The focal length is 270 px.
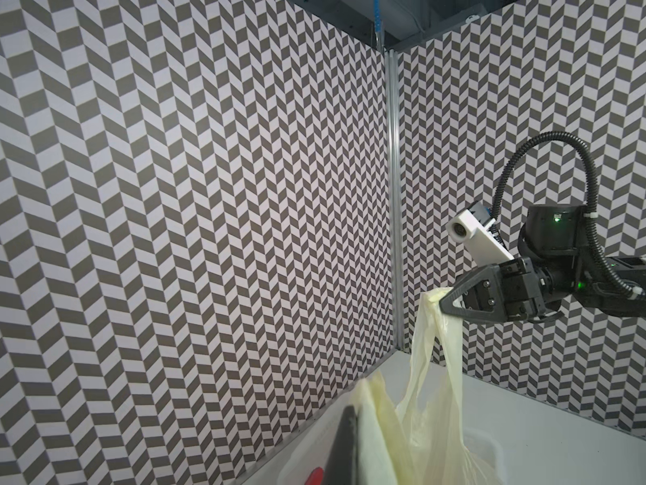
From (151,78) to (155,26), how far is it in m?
0.072

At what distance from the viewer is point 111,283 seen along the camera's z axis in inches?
17.82

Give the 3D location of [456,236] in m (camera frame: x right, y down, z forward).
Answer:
(0.179, -0.007, 0.346)

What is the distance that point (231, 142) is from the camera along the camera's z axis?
1.844 feet

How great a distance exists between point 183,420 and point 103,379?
0.157 m

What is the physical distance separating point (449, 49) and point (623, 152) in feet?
1.553

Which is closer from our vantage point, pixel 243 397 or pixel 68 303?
pixel 68 303

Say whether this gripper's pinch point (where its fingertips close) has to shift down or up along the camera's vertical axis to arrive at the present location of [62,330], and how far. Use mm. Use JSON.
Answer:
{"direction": "down", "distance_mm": 60}

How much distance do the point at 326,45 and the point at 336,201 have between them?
13.83 inches

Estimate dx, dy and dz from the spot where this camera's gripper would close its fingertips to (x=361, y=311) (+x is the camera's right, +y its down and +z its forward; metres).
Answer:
(0.122, 0.152, 0.766)

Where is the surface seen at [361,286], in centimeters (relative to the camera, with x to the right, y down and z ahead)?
(13.2, 13.5, 85.3)

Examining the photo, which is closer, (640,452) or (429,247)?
(640,452)

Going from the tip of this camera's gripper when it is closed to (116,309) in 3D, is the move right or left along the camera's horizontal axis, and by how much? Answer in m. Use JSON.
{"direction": "left", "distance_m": 0.330}

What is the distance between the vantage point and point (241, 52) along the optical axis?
1.857ft

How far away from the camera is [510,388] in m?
0.739

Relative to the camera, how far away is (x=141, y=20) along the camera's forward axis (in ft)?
1.531

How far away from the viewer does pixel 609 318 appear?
1.841 ft

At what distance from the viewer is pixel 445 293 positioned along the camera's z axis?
30.8 cm

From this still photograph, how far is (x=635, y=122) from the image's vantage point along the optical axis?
505 millimetres

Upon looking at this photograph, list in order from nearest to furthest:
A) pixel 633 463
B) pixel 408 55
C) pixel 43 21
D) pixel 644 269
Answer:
pixel 644 269 → pixel 43 21 → pixel 633 463 → pixel 408 55

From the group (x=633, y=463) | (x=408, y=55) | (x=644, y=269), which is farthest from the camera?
(x=408, y=55)

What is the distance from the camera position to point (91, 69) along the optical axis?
1.420ft

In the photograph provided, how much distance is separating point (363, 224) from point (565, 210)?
0.557m

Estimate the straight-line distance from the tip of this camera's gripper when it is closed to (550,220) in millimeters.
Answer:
366

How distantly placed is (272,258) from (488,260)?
44.5 centimetres

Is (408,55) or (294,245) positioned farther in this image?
(408,55)

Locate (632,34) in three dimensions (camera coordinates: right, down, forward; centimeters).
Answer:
(60.7, -38.6, 50.0)
